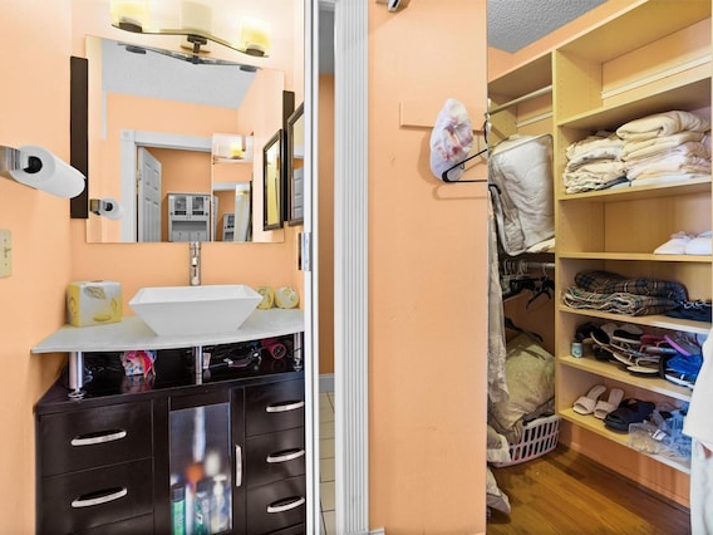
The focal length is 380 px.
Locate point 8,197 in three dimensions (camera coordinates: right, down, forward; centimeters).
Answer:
(-104, -21, 117)

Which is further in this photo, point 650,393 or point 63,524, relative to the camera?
point 650,393

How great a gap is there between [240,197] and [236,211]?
3.1 inches

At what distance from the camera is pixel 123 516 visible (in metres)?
1.38

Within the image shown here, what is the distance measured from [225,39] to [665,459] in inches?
112

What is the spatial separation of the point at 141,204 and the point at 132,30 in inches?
33.0

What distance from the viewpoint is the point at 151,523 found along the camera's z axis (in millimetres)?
1421

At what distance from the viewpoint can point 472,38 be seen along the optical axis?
1.28 meters

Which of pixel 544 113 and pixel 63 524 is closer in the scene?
pixel 63 524

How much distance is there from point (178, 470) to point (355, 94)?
1504 millimetres

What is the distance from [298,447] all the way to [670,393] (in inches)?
60.9

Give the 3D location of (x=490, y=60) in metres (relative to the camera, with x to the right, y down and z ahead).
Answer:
(0.82, -1.26, 2.33)

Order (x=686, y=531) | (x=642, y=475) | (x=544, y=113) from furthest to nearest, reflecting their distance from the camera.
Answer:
(x=544, y=113) → (x=642, y=475) → (x=686, y=531)

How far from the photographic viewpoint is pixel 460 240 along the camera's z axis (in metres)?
1.29

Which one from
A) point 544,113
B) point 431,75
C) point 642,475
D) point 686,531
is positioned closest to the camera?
point 431,75

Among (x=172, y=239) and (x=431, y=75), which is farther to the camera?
(x=172, y=239)

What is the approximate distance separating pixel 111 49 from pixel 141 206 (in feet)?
2.47

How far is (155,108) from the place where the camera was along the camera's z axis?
1935 millimetres

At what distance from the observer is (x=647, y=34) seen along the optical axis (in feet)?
5.72

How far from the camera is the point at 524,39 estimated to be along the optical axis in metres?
2.14

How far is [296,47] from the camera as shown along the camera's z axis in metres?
2.14

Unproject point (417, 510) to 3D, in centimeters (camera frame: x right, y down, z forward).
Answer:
(20, 81, 128)

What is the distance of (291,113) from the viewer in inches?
85.6
